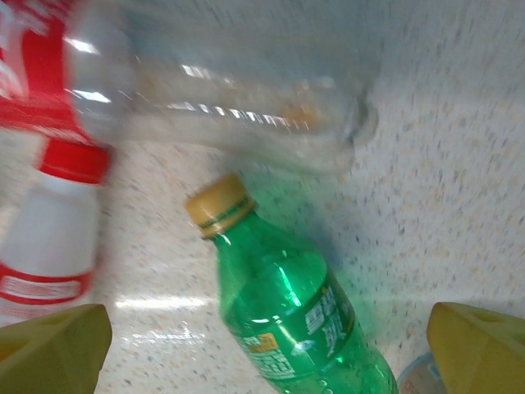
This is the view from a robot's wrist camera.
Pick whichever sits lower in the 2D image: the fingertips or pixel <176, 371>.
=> pixel <176, 371>
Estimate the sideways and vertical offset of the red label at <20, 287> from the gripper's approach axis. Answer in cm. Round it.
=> left by 11 centimetres, down by 3 centimetres
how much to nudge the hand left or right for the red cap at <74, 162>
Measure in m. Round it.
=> left by 0.09 metres
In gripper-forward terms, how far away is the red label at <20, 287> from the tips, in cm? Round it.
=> 4 centimetres
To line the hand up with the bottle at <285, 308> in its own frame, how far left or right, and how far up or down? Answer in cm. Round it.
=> right by 1 centimetre, down by 3 centimetres
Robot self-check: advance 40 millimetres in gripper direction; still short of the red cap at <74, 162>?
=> yep
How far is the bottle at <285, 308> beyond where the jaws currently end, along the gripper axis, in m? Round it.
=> 0.04 metres
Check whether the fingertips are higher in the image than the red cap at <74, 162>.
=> nope
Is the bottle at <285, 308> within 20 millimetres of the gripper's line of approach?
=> nope
